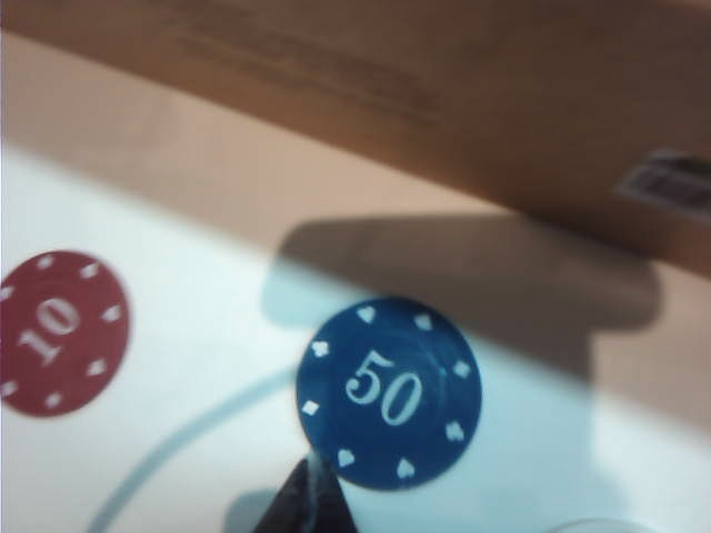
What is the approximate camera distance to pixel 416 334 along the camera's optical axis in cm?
10.7

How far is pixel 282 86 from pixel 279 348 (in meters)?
0.056

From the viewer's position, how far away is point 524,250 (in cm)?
10.8

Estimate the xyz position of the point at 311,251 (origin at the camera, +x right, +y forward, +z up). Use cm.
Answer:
(-1.1, 11.5, 0.3)

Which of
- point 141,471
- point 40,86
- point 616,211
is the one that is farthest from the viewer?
point 40,86

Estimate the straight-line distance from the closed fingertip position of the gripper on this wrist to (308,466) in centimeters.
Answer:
0.9

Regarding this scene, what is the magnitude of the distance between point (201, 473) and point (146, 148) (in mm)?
79

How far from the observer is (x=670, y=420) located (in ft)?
0.323

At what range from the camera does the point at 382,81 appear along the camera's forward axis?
0.269ft

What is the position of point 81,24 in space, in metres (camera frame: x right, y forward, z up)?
(-0.063, 0.114, 0.054)

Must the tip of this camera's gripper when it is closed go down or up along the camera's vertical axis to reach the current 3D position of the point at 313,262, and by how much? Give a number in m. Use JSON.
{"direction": "up", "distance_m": 0.038}

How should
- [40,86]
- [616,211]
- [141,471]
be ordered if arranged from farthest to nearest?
1. [40,86]
2. [141,471]
3. [616,211]

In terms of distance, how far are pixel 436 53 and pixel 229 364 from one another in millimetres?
79

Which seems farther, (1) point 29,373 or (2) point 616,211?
(1) point 29,373

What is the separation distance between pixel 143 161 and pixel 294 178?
3.9cm

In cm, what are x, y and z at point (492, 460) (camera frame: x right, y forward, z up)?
(2.6, 10.2, -3.9)

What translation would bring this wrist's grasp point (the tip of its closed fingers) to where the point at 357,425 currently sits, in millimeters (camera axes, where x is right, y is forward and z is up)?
(8, 10, 3)

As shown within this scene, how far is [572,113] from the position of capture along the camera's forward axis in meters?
0.069

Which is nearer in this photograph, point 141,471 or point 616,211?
point 616,211

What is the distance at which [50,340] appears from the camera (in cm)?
12.0

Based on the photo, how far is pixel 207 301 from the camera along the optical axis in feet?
0.385

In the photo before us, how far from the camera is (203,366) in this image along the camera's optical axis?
0.376 ft

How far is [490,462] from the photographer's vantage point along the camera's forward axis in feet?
0.335

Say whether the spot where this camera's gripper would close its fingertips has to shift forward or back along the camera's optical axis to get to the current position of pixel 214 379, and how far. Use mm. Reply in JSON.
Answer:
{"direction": "forward", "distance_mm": 18}

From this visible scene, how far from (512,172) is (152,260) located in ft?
0.276
